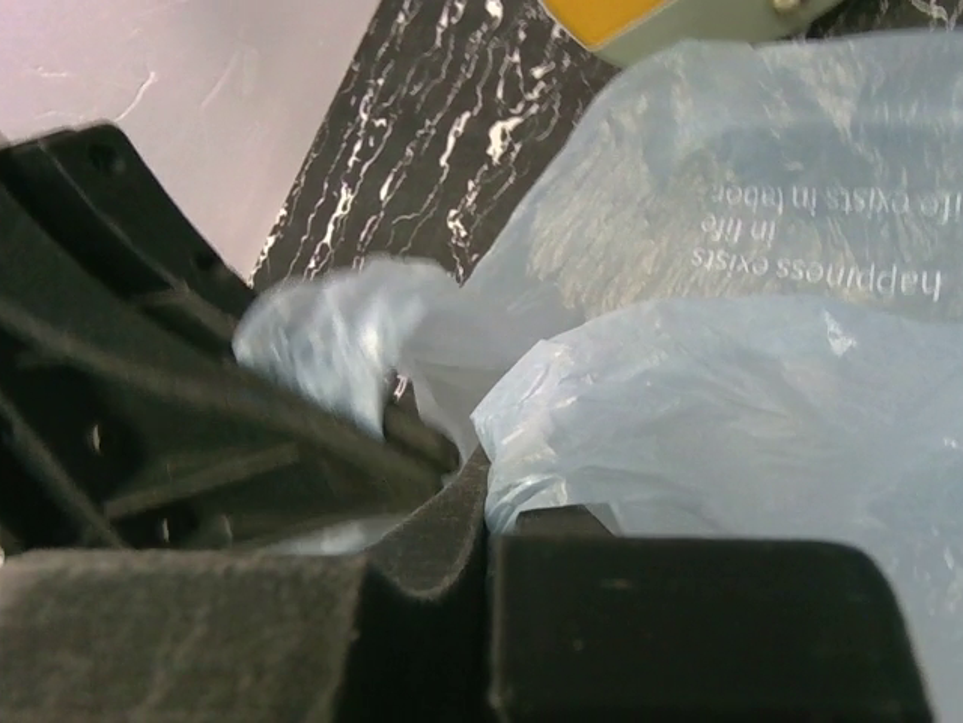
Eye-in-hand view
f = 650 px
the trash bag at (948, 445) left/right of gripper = right
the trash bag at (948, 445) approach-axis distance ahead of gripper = 0.036 m
